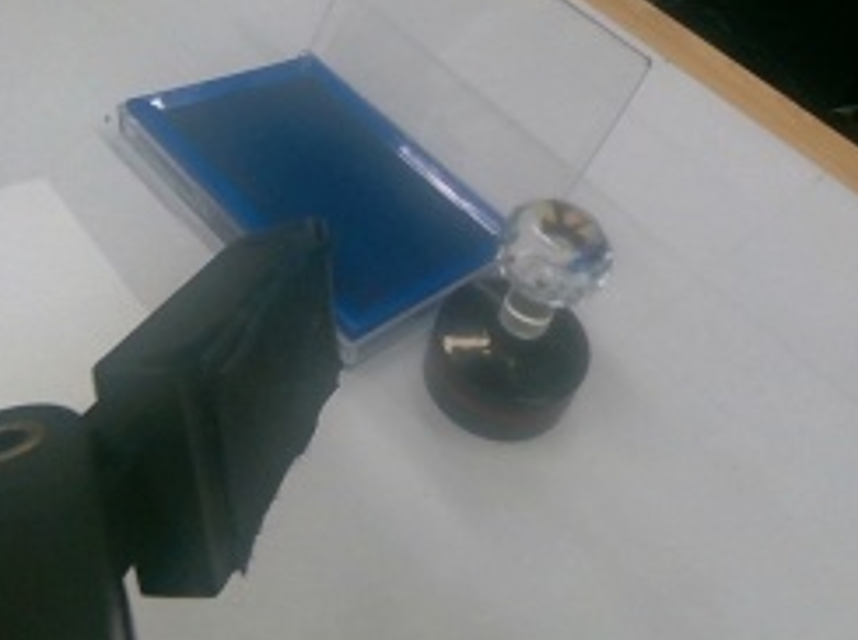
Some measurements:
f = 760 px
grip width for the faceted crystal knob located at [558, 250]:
3.0 cm
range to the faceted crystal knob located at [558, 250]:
21.3 cm
